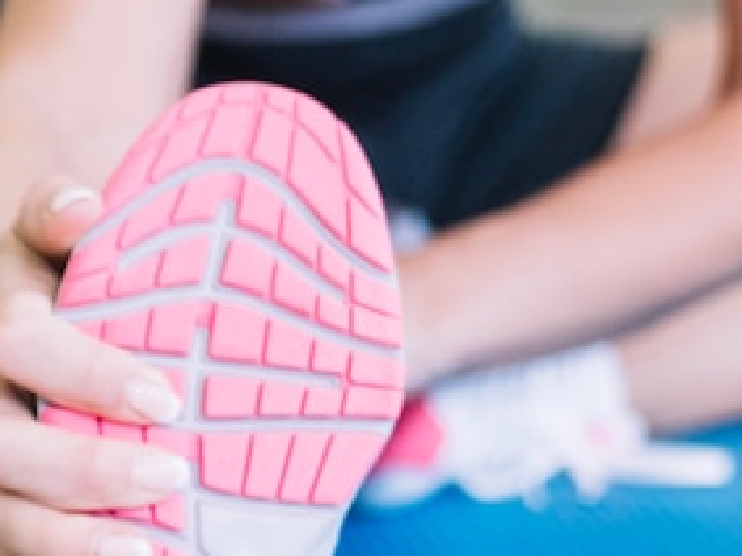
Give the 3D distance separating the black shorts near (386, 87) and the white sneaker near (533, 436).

Approx. 20 centimetres.

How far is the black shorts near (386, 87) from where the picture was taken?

Approx. 182 centimetres.

